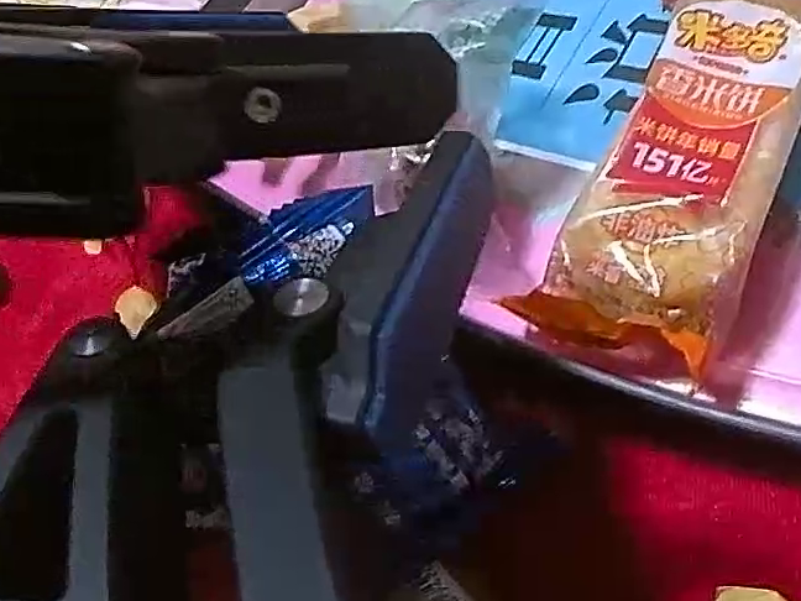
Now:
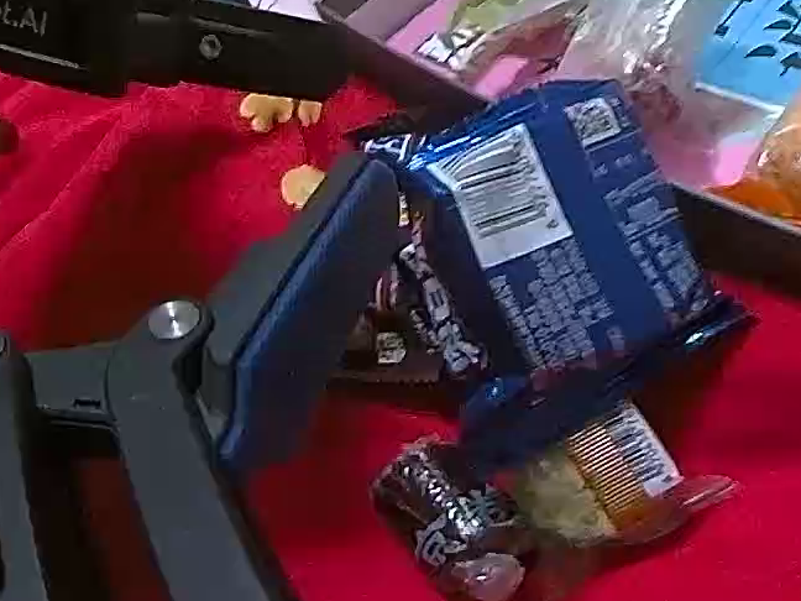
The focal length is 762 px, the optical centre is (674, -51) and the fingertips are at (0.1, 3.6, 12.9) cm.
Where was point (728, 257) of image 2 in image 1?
[535, 385]
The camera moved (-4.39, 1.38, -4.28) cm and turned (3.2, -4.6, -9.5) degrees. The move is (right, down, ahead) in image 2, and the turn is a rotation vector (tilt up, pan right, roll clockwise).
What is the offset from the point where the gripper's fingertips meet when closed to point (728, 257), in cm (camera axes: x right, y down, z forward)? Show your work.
Match in image 1: (535, 385)
Lens distortion: too large to triangulate
Depth ≈ 16.8 cm
Right of the camera ≈ 1.3 cm
Down from the camera ≈ 7.2 cm
From the fingertips = (right, down, depth) − fingertips = (1.3, 7.2, 16.8) − (0.1, 3.6, 12.9) = (1.2, 3.6, 3.9) cm
If I closed now, would that point be between the fingertips? no
